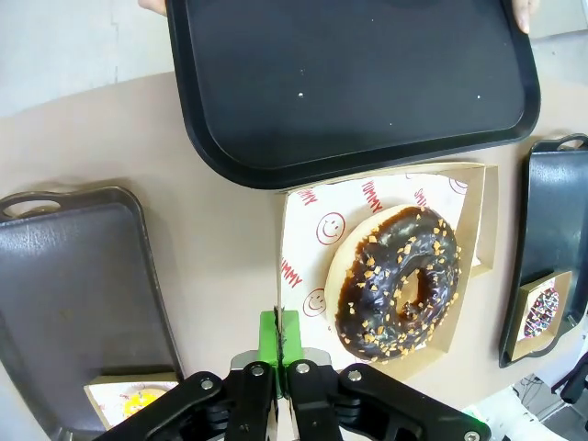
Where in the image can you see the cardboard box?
(482, 221)

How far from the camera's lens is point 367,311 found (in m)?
0.153

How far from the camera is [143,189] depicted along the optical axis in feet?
1.051

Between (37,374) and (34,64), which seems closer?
(34,64)

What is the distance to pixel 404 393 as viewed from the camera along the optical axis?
0.087 metres

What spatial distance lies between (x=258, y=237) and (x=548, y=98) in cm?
48.8

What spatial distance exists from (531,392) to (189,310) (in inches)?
111.96

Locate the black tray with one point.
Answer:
(349, 83)

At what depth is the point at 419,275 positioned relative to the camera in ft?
0.548

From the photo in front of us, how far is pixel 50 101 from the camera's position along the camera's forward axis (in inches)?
10.85

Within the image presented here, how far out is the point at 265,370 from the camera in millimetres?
102

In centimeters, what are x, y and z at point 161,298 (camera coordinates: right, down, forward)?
(-14.1, 7.9, 34.6)

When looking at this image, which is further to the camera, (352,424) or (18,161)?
(18,161)

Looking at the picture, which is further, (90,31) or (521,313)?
(521,313)

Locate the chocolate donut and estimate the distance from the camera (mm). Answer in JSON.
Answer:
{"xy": [397, 280], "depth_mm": 154}

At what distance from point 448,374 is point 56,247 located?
1.954 feet

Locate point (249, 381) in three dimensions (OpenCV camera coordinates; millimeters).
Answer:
(-12, 48, 97)

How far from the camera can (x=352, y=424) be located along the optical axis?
95 millimetres

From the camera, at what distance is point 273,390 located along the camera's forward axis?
0.315 ft

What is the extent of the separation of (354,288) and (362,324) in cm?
2.0
